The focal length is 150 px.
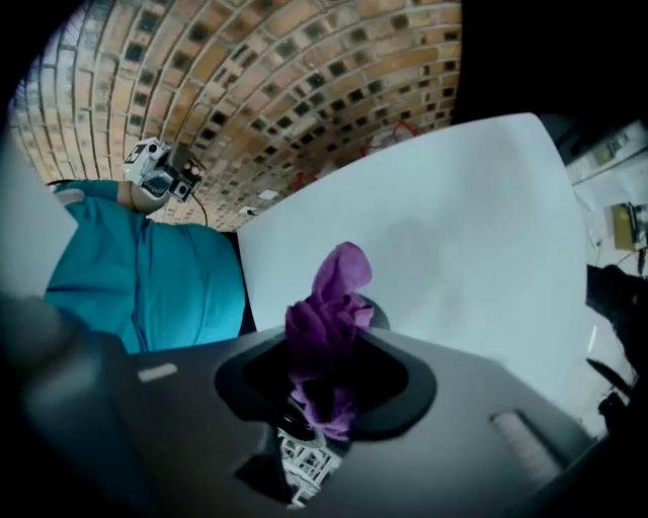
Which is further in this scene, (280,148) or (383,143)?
(280,148)

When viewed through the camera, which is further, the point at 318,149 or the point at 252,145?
the point at 318,149

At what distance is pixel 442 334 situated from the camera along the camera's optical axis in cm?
19.7

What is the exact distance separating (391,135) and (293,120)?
36.2cm

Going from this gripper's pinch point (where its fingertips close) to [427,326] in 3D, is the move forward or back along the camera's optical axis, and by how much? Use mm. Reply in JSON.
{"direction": "forward", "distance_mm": 104}

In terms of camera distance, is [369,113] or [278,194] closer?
[369,113]

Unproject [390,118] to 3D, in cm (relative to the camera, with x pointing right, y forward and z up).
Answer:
(25.3, 45.2, 52.3)

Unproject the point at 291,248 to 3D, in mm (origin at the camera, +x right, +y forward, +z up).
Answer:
(-78, 346, 12)

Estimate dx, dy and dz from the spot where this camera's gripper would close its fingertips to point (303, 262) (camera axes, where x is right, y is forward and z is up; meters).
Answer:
(-0.040, 0.225, 0.034)

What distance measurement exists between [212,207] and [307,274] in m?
0.92

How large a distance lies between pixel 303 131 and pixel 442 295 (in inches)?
25.32

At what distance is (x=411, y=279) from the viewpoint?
0.23 metres

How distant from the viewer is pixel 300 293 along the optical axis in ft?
1.11

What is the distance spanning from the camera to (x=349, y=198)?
27.0cm

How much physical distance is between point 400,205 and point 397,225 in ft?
0.10

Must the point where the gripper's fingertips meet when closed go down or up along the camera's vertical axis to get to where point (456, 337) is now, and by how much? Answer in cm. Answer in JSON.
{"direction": "down", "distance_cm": 8.4}

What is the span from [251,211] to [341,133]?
0.84 m

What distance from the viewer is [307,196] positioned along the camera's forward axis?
1.039ft

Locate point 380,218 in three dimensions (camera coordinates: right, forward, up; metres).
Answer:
(0.093, 0.246, 0.060)

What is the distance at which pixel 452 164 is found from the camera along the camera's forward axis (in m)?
0.18

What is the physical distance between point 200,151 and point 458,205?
762 mm

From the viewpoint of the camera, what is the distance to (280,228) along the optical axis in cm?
36.0

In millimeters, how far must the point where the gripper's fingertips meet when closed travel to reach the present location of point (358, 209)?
216

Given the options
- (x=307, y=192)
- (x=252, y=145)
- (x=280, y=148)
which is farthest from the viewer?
(x=280, y=148)

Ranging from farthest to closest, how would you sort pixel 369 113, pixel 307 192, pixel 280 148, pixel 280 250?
pixel 280 148, pixel 369 113, pixel 280 250, pixel 307 192

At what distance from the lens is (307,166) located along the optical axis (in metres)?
0.70

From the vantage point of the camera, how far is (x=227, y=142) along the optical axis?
0.42 metres
